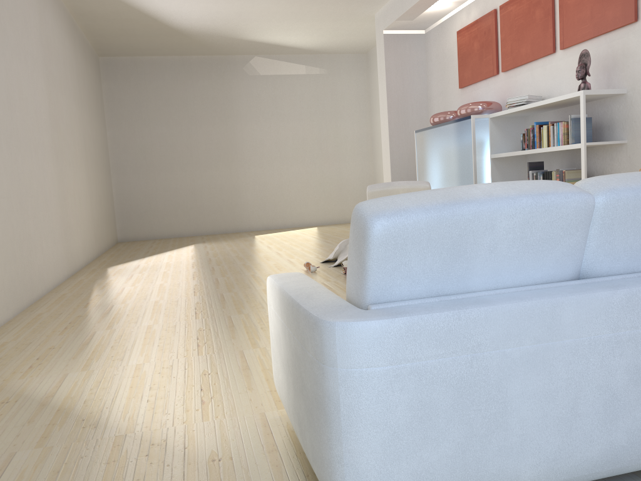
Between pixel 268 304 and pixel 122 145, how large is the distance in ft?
32.0

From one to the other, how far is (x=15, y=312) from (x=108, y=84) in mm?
7411

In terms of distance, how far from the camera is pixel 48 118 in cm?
613

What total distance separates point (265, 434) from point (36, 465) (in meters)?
0.78

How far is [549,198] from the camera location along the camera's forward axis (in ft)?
4.67

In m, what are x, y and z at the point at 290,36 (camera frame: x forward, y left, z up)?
(10.10, 0.55, 3.71)

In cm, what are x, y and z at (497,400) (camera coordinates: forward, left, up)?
(135, -43, -39)

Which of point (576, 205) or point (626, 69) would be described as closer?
point (576, 205)

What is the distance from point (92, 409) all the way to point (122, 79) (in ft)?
31.8

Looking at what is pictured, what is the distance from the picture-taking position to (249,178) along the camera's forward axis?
11.5 metres

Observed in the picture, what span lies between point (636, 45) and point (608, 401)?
454 cm

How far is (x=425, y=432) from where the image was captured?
4.30 feet

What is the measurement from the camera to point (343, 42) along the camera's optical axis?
425 inches

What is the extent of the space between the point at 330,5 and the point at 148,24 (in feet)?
9.55

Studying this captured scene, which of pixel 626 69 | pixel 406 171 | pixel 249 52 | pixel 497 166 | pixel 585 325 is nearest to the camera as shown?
pixel 585 325

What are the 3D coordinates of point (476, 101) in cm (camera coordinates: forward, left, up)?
(760, -213, 191)

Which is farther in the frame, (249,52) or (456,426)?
(249,52)

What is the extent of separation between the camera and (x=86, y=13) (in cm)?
811

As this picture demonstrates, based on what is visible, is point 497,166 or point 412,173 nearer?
point 497,166

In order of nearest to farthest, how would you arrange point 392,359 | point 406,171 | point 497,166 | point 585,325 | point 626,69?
point 392,359, point 585,325, point 626,69, point 497,166, point 406,171

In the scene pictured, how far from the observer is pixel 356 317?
1.28 metres

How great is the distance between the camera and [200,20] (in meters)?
8.79

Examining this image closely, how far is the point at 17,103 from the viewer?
5.01m
